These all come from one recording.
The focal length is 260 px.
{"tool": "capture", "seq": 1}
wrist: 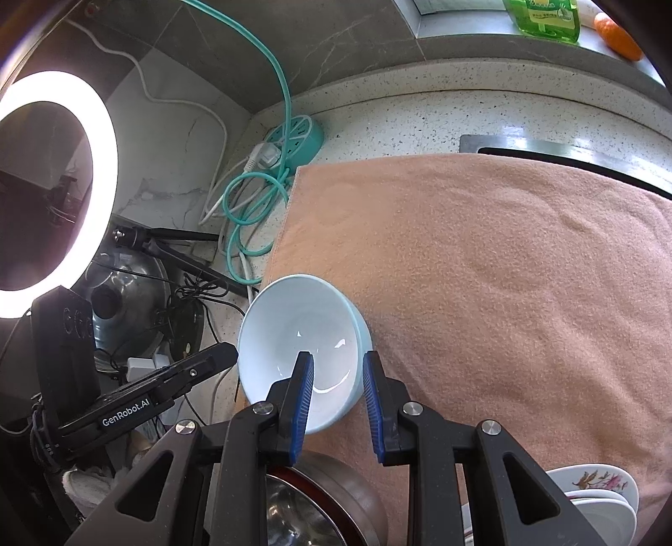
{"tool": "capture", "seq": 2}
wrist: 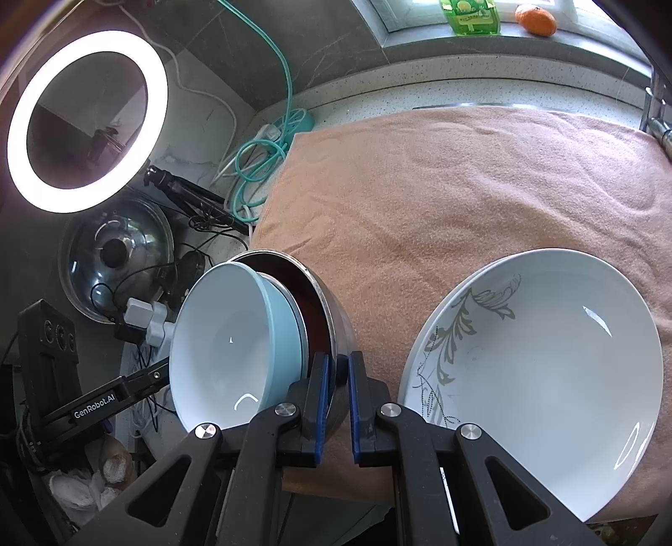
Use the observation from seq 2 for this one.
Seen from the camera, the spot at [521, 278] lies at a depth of 13.0 cm.
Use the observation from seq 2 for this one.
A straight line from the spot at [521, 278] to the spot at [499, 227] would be 7.4 cm long.
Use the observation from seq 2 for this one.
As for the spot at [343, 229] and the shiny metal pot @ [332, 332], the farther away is the spot at [343, 229].
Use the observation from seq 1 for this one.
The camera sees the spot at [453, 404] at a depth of 15.6 cm.
